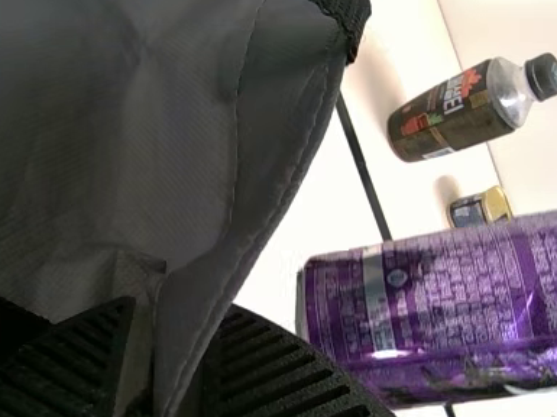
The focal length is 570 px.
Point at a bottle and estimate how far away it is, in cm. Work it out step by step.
Pixel: (481, 106)
Edge pixels: (460, 74), (492, 138)
Span in the image = sqrt((492 - 460)^2 + (138 - 74)^2) = 72 px
Real span: about 7.1 cm
Depth = focal length * real span / span in the image = 570 * 7.1 / 72 = 56.2 cm
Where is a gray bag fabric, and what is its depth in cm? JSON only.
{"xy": [125, 175], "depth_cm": 17.1}
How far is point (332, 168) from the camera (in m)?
0.539
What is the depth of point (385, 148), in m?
0.606
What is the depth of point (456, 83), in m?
0.564
